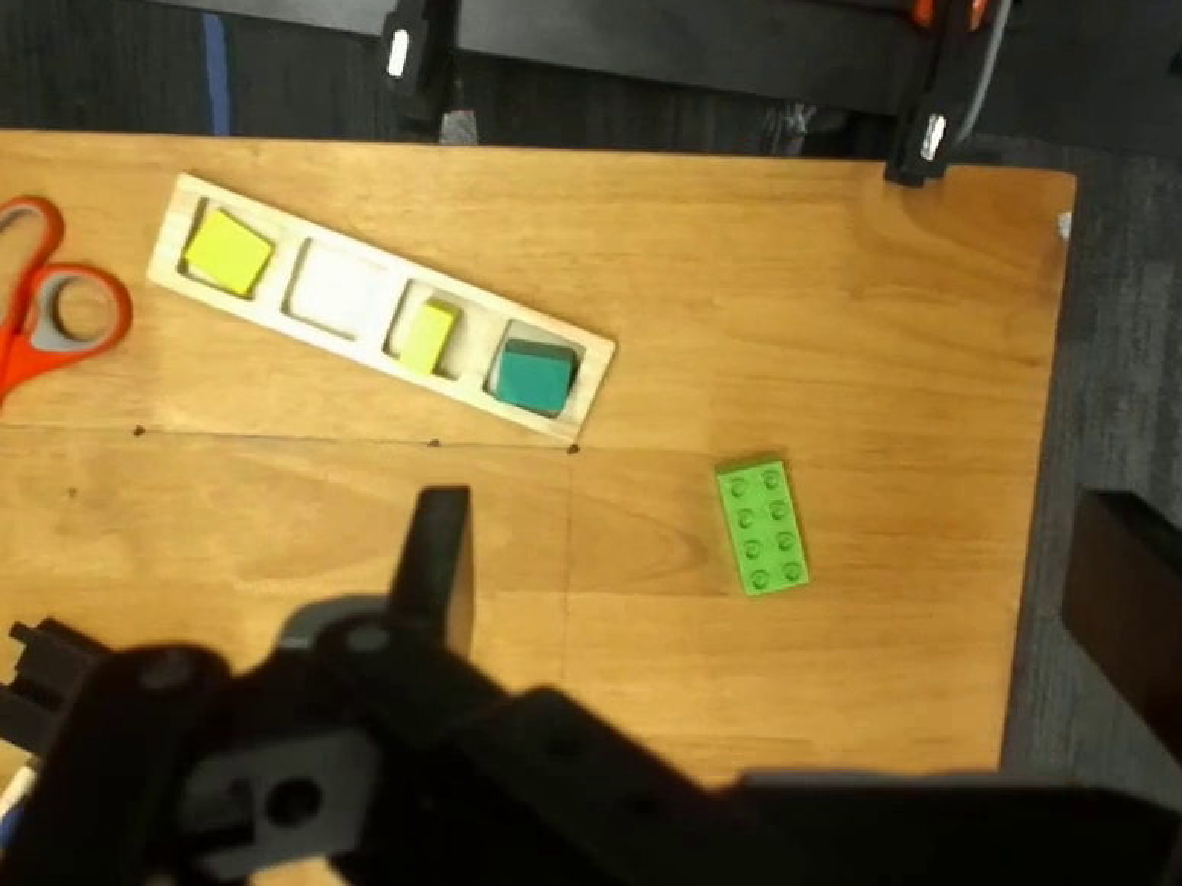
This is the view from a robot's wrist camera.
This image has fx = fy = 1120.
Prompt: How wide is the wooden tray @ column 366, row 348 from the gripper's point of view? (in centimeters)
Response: That'd be about 5.5 cm.

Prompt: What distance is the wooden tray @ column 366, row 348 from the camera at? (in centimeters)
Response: The wooden tray @ column 366, row 348 sits about 52.9 cm away.

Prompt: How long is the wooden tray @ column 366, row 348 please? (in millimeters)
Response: That's around 216 mm.

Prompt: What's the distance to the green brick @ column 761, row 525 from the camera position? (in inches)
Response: The camera is 21.1 in from the green brick @ column 761, row 525.

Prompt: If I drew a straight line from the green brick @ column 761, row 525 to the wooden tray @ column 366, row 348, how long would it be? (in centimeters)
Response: About 20.6 cm apart.

